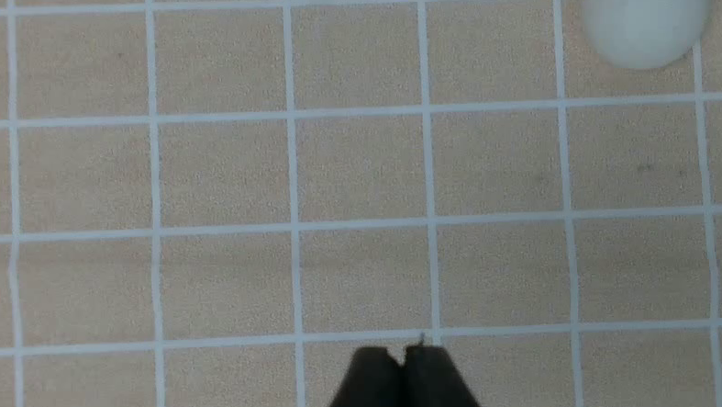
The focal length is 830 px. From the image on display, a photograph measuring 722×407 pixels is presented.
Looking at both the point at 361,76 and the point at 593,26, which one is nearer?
the point at 593,26

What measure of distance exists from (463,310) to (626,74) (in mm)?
100

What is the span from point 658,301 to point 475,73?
10.1 centimetres

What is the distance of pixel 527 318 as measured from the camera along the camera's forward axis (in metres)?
0.28

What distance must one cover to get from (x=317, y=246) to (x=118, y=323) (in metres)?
0.07

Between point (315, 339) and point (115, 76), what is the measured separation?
4.51 inches

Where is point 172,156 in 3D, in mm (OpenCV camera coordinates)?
(-65, -16, 289)

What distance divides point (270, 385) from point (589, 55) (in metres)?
0.16

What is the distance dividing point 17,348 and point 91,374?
0.03m

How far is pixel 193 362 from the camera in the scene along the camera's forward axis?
28.5 cm

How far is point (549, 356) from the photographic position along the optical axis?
0.28 meters

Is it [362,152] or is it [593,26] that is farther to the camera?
[362,152]

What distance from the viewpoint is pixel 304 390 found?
0.28m

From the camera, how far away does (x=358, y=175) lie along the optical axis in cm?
28.8

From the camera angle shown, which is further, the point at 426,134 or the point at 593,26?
the point at 426,134

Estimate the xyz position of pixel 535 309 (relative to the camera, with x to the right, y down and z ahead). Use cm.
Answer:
(6.0, 3.6, 28.4)

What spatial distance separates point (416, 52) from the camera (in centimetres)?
29.0

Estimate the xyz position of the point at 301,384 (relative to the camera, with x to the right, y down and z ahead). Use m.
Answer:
(-0.020, 0.062, 0.284)

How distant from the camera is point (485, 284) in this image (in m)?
0.28

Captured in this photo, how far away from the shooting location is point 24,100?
0.29 m

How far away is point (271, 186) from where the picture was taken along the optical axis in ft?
0.94
